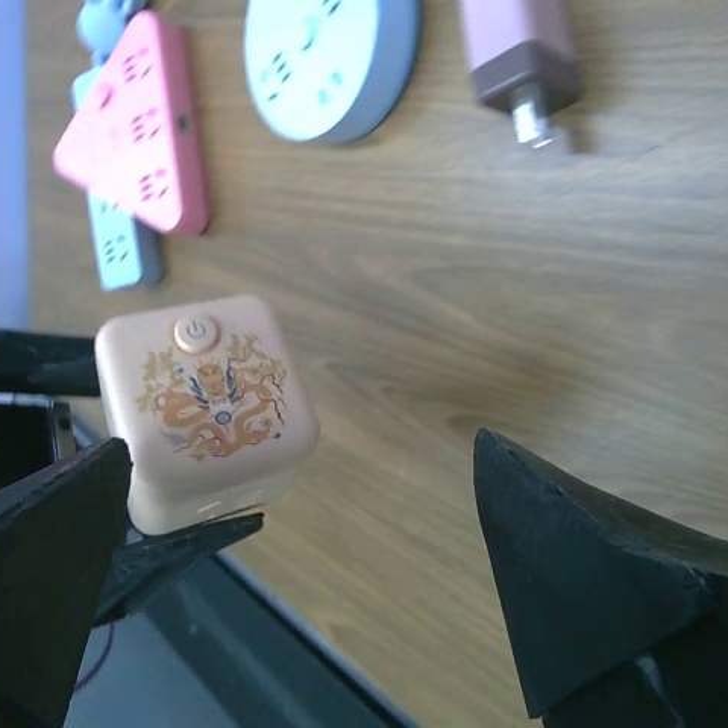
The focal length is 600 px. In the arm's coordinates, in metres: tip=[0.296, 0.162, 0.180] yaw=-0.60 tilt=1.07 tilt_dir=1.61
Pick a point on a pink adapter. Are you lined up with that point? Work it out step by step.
Pink adapter: pixel (128, 147)
Where the gripper would land if lowered straight down: (576, 388)
Error right in the image: about -0.297 m
Error up in the image: about 0.151 m
Image right, in the arm's axes = (cos(yaw), sin(yaw)) = (cos(-0.60), sin(-0.60)) = (0.825, -0.565)
Image up, in the arm's axes = (-sin(yaw), cos(yaw)) = (0.565, 0.825)
Move = error right * image right + error up * image up = -0.297 * (0.825, -0.565) + 0.151 * (0.565, 0.825) = (-0.160, 0.292) m
Target = tip + move = (0.296, 0.162) + (-0.160, 0.292) = (0.136, 0.454) m
Length of the move = sqrt((-0.160)^2 + 0.292^2) = 0.333 m
Lined up (within 0.02 m)? 0.333 >= 0.02, so no
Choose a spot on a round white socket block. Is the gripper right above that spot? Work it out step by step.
Round white socket block: pixel (326, 61)
Where the gripper would land if lowered straight down: (576, 388)
Error right in the image: about -0.107 m
Error up in the image: about 0.155 m
Image right, in the arm's axes = (cos(yaw), sin(yaw)) = (cos(-0.60), sin(-0.60)) = (0.825, -0.565)
Image up, in the arm's axes = (-sin(yaw), cos(yaw)) = (0.565, 0.825)
Move = error right * image right + error up * image up = -0.107 * (0.825, -0.565) + 0.155 * (0.565, 0.825) = (-0.001, 0.188) m
Target = tip + move = (0.296, 0.162) + (-0.001, 0.188) = (0.295, 0.350) m
Length of the move = sqrt((-0.001)^2 + 0.188^2) = 0.188 m
Lined up (within 0.02 m)? 0.188 >= 0.02, so no
